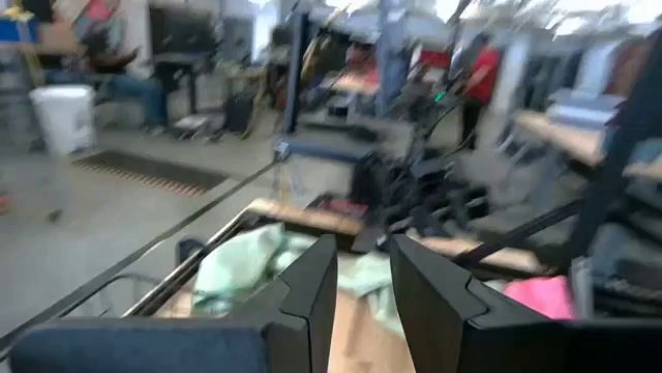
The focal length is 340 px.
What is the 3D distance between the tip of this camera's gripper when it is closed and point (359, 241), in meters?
0.703

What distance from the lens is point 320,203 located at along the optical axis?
84.06 inches

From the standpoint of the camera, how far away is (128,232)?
2.246 m

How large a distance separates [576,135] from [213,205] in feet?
9.434

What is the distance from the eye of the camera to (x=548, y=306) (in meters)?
0.562

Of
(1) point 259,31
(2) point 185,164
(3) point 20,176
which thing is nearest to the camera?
(3) point 20,176

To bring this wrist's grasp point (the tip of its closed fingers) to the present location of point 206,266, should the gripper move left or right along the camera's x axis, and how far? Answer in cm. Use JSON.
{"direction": "left", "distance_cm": 24.0}

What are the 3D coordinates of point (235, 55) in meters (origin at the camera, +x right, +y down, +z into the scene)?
(-1.386, -1.885, 4.689)

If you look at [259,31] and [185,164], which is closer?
[185,164]

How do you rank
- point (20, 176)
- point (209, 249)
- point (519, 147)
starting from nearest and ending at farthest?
1. point (209, 249)
2. point (20, 176)
3. point (519, 147)

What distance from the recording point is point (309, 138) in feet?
3.876

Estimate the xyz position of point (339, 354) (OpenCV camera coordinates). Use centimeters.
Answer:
(0.9, 25.7, 52.1)

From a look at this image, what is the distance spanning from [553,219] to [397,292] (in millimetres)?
703

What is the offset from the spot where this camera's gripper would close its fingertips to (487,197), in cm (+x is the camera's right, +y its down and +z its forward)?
(25.2, -0.6, 46.0)

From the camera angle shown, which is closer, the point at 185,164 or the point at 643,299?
the point at 643,299

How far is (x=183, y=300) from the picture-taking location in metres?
0.589

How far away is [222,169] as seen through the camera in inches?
137.94

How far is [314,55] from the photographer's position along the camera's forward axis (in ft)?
3.701

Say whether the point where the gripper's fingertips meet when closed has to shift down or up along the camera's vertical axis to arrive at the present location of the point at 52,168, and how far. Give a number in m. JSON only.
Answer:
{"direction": "up", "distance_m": 0.211}

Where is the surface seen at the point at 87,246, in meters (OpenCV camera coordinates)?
(-1.521, 0.347, 2.046)

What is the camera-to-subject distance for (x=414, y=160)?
0.617 m

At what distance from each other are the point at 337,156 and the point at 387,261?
499 millimetres

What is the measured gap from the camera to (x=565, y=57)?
338.1 cm

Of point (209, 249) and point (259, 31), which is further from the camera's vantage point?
point (259, 31)

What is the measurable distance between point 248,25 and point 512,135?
3.765 metres

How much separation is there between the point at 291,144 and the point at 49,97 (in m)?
3.241

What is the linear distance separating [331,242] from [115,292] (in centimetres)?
200.0
